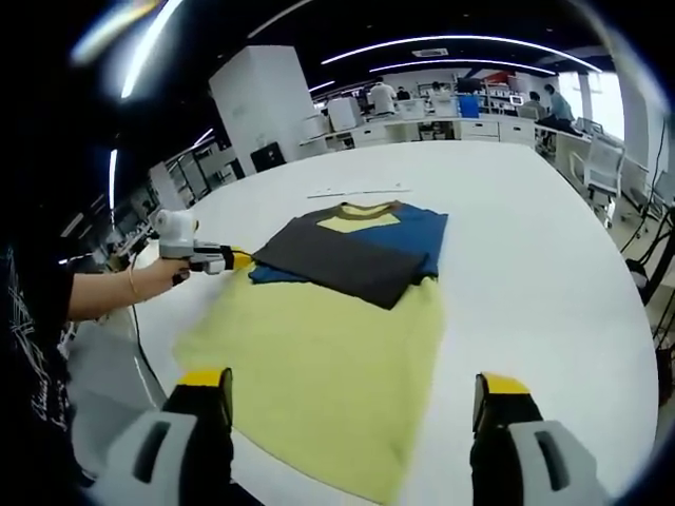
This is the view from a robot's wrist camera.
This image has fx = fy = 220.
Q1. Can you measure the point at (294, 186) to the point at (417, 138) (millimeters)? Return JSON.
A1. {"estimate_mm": 4269}

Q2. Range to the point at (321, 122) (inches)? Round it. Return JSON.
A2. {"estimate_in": 88}

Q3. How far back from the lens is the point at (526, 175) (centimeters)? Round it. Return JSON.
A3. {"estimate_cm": 41}

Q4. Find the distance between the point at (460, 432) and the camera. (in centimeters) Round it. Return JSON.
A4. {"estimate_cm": 12}

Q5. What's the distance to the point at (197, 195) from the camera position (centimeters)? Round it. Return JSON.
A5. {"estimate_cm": 473}

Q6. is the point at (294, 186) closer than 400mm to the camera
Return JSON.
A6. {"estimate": false}

